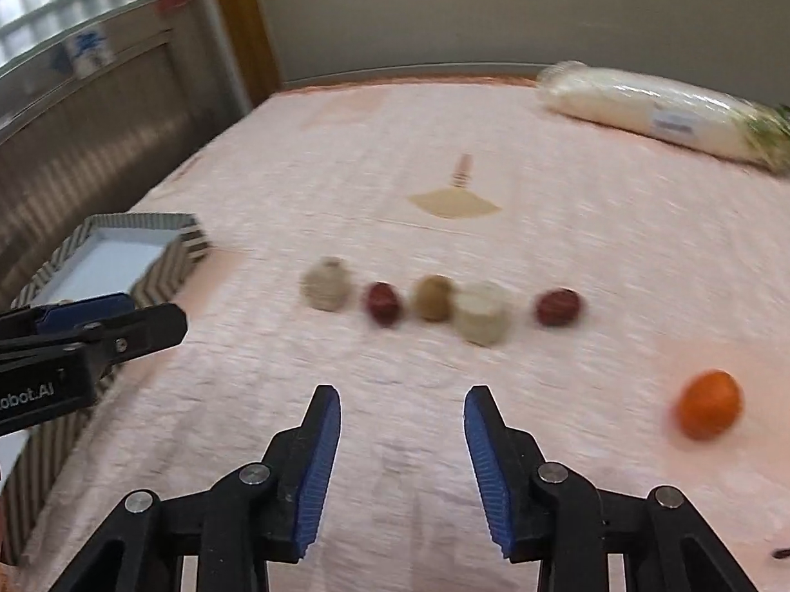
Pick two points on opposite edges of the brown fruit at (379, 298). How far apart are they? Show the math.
Actual span ≈ 2.5 cm
Edge pixels: (370, 286), (396, 320)
Span in the image = √((396 - 370)² + (320 - 286)²) = 43 px
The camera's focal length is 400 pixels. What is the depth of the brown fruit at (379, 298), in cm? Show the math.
Distance from the camera = focal length × actual span / span in the image = 400 × 2.5 / 43 = 23.3 cm
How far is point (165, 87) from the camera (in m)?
0.567
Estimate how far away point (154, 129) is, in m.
0.575
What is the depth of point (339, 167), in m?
0.381
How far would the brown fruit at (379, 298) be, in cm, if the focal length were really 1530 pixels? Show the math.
Distance from the camera = focal length × actual span / span in the image = 1530 × 2.5 / 43 = 89.0 cm
